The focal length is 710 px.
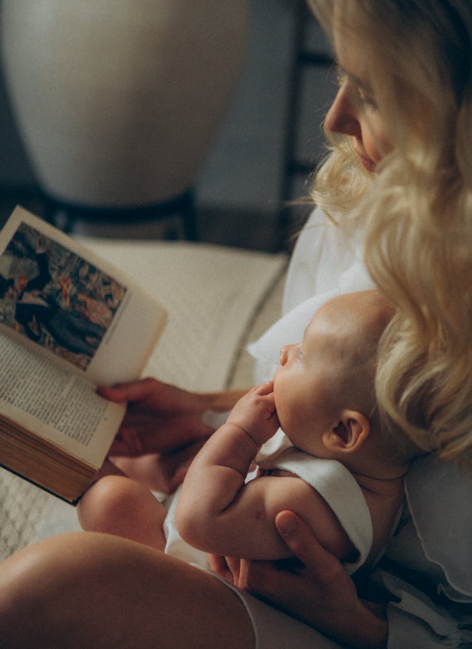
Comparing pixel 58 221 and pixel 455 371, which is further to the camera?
pixel 58 221

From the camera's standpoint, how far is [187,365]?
3.33 feet

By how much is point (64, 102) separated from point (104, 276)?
0.87 metres

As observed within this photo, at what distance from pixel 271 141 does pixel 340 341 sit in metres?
1.81

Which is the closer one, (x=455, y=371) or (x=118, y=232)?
(x=455, y=371)

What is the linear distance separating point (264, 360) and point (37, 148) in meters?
1.14

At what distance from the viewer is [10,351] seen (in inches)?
27.7

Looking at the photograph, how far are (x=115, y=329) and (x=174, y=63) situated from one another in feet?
2.90

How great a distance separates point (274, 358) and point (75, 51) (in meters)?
1.01

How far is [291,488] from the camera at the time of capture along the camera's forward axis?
1.88 ft

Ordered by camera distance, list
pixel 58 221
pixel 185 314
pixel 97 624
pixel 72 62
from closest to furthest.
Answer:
1. pixel 97 624
2. pixel 185 314
3. pixel 72 62
4. pixel 58 221

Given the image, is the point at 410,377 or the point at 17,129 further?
the point at 17,129

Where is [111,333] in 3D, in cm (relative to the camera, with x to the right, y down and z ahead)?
(-14, 1, 82)

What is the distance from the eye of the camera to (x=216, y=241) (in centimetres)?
230

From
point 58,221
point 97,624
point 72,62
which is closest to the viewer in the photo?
point 97,624

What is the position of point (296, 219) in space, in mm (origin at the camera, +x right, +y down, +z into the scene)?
(177, -308, 2072)

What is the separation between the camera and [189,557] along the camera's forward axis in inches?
25.0

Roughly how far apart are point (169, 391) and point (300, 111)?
1.52m

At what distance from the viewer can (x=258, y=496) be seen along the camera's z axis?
1.90 feet

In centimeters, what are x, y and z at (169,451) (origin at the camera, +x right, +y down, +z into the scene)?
(-8, 15, 84)

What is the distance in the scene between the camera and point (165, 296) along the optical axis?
1.16 m

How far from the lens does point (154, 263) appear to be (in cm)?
126

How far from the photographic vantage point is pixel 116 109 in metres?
1.54
